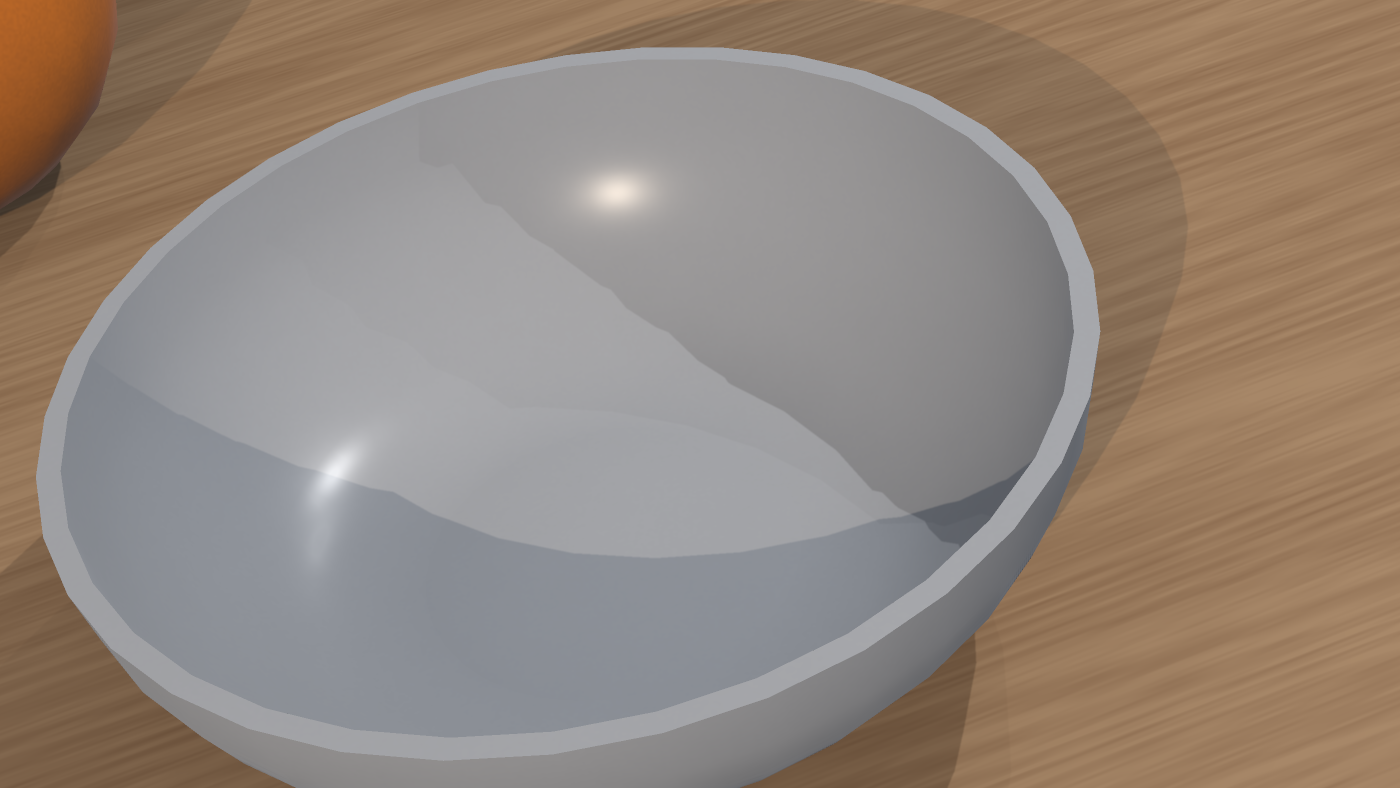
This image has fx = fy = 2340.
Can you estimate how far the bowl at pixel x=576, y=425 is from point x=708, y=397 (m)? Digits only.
0.019
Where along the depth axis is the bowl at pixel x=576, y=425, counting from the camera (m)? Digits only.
0.327
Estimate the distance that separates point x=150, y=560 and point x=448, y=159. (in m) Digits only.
0.076
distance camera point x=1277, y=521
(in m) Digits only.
0.299
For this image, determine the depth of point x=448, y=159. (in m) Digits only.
0.333
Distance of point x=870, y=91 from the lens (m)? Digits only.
0.314
